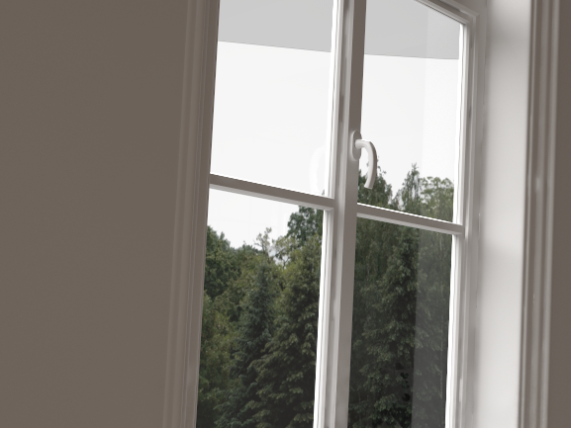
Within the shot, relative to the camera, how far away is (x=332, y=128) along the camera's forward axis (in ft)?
6.70

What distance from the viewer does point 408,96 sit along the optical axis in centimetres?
225

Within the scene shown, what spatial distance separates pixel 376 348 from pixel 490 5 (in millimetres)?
1035

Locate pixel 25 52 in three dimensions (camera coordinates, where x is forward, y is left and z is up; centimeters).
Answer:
(130, 37, 23)

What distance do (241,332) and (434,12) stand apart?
3.49 feet

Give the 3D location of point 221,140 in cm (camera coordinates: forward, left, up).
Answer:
(181, 13, 15)

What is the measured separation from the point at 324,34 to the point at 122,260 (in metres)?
0.89

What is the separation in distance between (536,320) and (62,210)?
1.40 metres

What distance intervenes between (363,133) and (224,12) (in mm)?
477

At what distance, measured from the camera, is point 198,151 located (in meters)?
1.51

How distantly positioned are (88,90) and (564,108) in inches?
58.6

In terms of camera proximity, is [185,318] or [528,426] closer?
[185,318]

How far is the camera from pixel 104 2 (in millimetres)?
1393

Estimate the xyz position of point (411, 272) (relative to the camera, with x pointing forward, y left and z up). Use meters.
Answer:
(2.22, -0.32, -0.15)

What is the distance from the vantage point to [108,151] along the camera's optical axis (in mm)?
1380

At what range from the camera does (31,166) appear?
4.23 feet

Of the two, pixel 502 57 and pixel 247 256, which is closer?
pixel 247 256

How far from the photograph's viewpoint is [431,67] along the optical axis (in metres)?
2.33

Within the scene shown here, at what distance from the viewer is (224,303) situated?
179cm

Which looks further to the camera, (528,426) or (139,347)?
(528,426)

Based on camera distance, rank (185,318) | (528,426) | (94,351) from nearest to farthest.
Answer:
(94,351) → (185,318) → (528,426)

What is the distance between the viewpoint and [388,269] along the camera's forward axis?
2161 mm

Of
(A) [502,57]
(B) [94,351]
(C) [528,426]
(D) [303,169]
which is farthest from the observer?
(A) [502,57]
